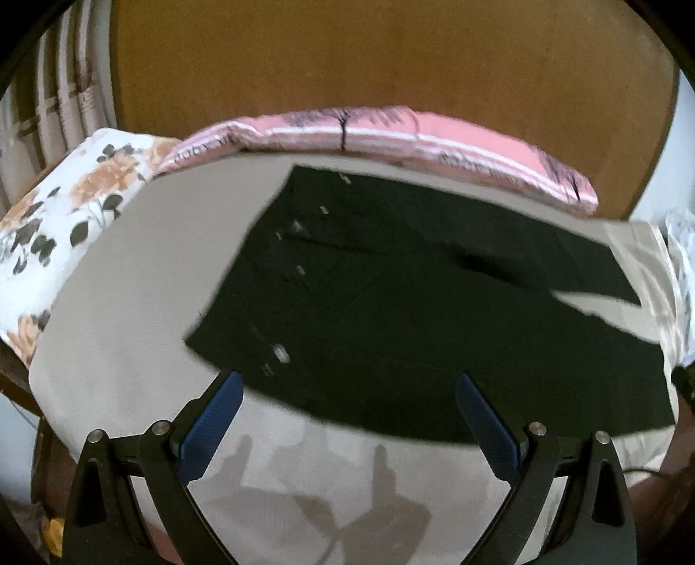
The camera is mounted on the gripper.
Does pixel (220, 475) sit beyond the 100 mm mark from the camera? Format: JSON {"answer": true}
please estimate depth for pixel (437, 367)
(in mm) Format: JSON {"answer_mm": 238}
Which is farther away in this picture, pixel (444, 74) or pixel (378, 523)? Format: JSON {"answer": "pixel (444, 74)"}
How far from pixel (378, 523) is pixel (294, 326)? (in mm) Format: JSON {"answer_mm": 194}
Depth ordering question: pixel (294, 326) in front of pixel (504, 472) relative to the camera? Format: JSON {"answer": false}
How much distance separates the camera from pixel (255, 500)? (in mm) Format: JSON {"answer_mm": 155}
